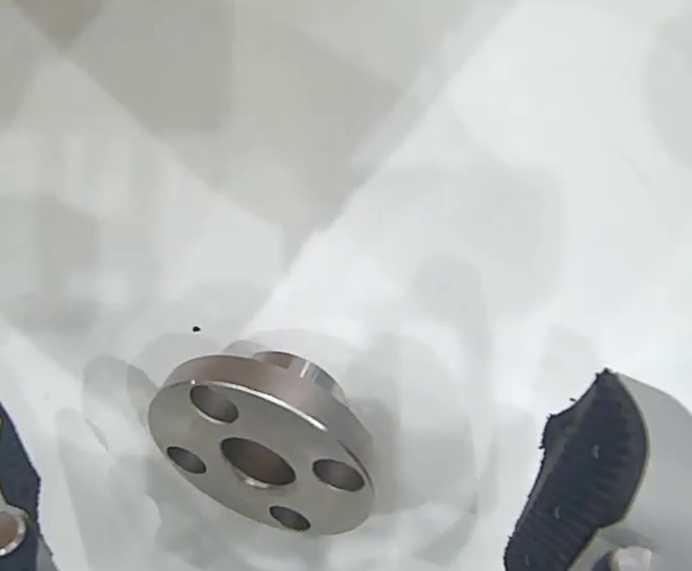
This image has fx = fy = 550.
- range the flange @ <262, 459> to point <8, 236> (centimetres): 10.1
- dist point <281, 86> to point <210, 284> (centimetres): 6.0
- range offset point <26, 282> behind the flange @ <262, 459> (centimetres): 2.6
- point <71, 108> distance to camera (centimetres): 15.8
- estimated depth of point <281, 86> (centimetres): 16.3
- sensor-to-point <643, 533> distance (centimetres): 7.4
